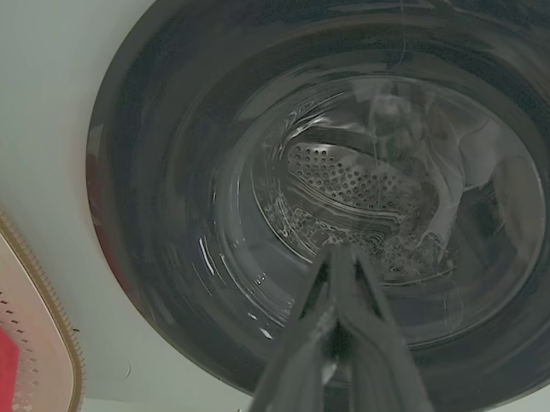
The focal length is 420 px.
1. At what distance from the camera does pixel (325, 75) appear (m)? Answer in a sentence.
Pixel (325, 75) lies at roughly 0.324 m from the camera.
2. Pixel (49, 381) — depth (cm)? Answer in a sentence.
Pixel (49, 381) is at a depth of 47.4 cm.
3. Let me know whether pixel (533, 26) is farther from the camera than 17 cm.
Yes.
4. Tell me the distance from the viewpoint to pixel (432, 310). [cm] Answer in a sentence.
The camera sees pixel (432, 310) at a depth of 42.6 cm.
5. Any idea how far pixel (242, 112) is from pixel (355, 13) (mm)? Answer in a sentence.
A straight line from pixel (242, 112) to pixel (355, 13) would be 115 mm long.
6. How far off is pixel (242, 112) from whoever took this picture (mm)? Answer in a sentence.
Seen from the camera, pixel (242, 112) lies at a depth of 345 mm.
